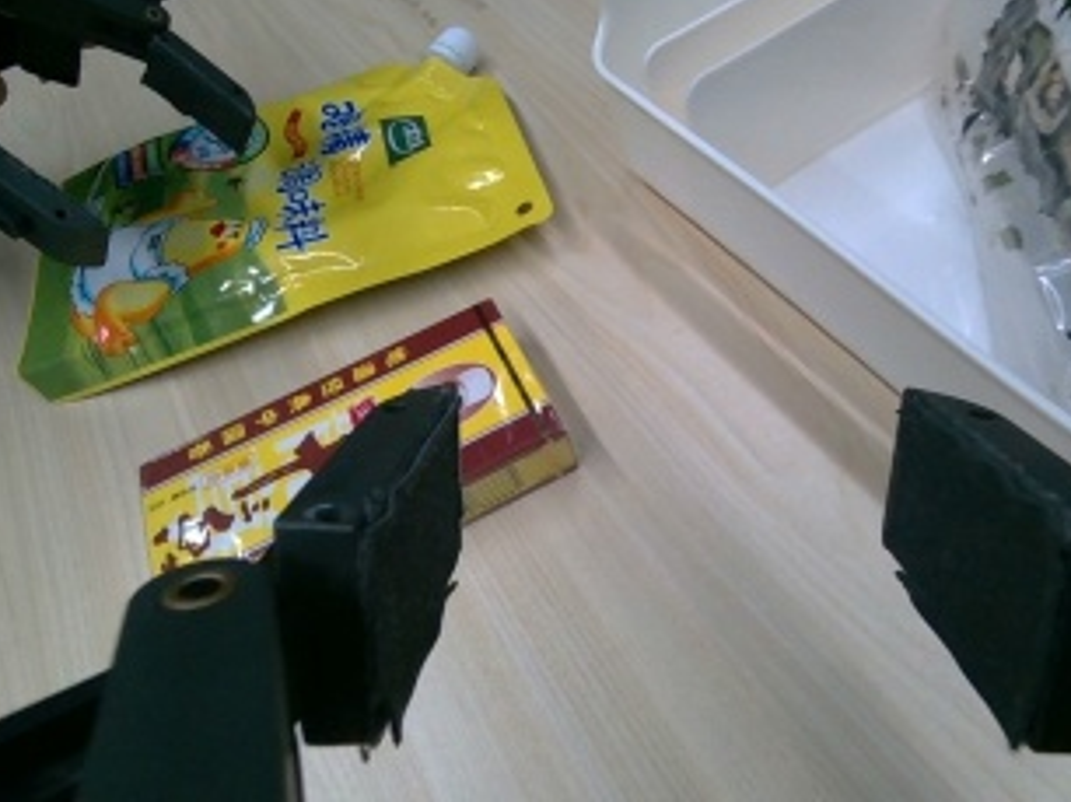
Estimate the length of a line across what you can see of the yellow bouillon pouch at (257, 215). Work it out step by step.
Actual size ≈ 20.0 cm
Edge pixels: (36, 299), (514, 120)
Size in pixels = √((514 - 36)² + (299 - 120)²) = 510 px
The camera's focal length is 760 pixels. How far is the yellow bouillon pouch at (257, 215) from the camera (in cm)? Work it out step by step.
Depth = focal length · actual size / size in pixels = 760 · 20.0 / 510 = 29.8 cm
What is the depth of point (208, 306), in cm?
27.5
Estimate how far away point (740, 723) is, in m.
0.188
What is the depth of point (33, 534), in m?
0.253
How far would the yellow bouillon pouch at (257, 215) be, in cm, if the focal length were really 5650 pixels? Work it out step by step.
Depth = focal length · actual size / size in pixels = 5650 · 20.0 / 510 = 221.6 cm
